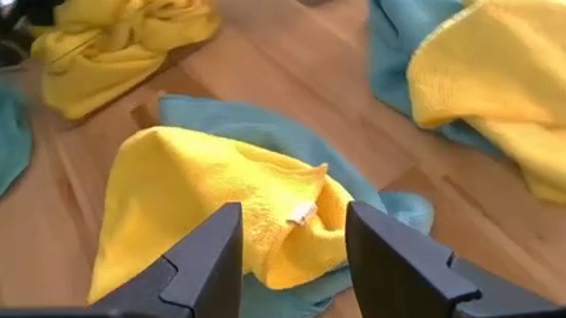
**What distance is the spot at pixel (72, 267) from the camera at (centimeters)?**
37.1

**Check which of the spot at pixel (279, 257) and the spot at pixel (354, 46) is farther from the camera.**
spot at pixel (354, 46)

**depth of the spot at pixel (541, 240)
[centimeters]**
29.2

